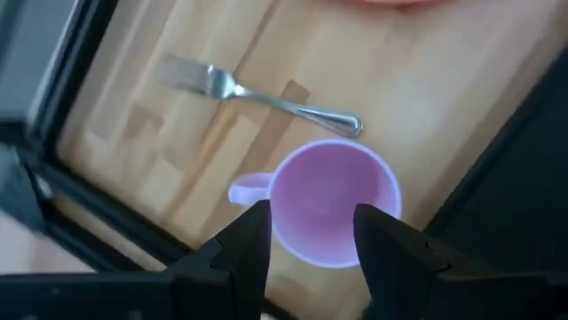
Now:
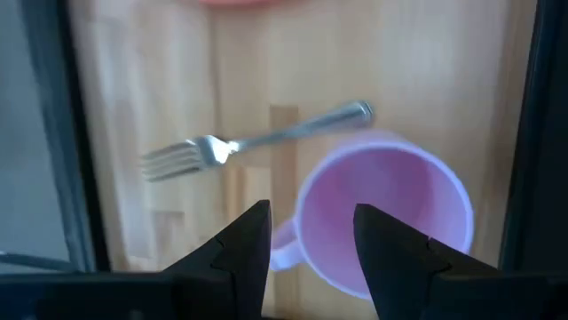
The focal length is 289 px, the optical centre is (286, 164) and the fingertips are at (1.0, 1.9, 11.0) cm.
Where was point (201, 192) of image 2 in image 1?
[191, 113]
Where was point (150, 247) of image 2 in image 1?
[114, 133]
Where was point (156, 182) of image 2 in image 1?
[155, 81]
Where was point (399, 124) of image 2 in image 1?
[377, 146]
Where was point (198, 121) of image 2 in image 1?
[225, 53]
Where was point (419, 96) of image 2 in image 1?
[400, 136]
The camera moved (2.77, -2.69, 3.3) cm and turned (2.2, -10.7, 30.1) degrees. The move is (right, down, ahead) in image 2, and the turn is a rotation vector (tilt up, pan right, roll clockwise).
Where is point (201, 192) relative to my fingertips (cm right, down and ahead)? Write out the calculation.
Match in image 1: (191, 113)
Lens distortion: small
Corrected for the turn = (191, 113) rotated by (-2.2, 10.7, -30.1) degrees = (237, 164)
Parallax in x = 237 - 201 = 36 px
Pixels from centre = 237 - 286 = -49 px
Depth = (focal length · move right - pixels from centre · move ahead) / parallax = (289 · 2.77 - (-49) · 3.3) / 36 = (800.53 - (-161.7)) / 36 = 962.23 / 36 = 26.7 cm
Right of the camera = (x - centre x) · depth / focal length = (201 - 286) · 26.7 / 289 = -7.9 cm
Down from the camera = (y - centre y) · depth / focal length = (192 - 164) · 26.7 / 289 = 2.6 cm
Offset = (right, down, depth) - fingertips = (-7.9, 2.6, 26.7) - (1.0, 1.9, 11.0) = (-8.9, 0.7, 15.7) cm
Would closing now pinch that exact spot? no
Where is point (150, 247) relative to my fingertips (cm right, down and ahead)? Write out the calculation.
Match in image 1: (114, 133)
Lens distortion: small
Corrected for the turn = (114, 133) rotated by (-2.2, 10.7, -30.1) degrees = (188, 216)
Parallax in x = 188 - 150 = 38 px
Pixels from centre = 188 - 286 = -98 px
Depth = (focal length · move right - pixels from centre · move ahead) / parallax = (289 · 2.77 - (-98) · 3.3) / 38 = (800.53 - (-323.4)) / 38 = 1123.93 / 38 = 29.6 cm
Right of the camera ≈ -14.0 cm
Down from the camera ≈ 8.6 cm
Offset = (right, down, depth) - fingertips = (-14.0, 8.6, 29.6) - (1.0, 1.9, 11.0) = (-15.0, 6.7, 18.6) cm
Would closing now pinch that exact spot? no
